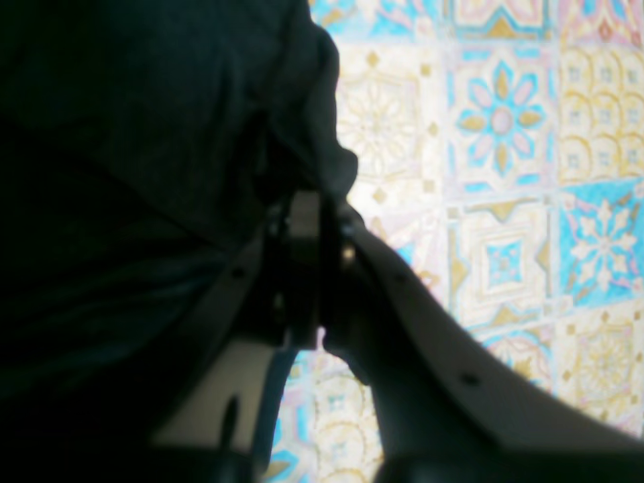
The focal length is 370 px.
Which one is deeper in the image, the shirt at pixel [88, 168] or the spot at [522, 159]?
The spot at [522, 159].
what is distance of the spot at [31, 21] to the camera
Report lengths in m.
Around 0.147 meters.
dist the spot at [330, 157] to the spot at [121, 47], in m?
Around 0.104 meters.
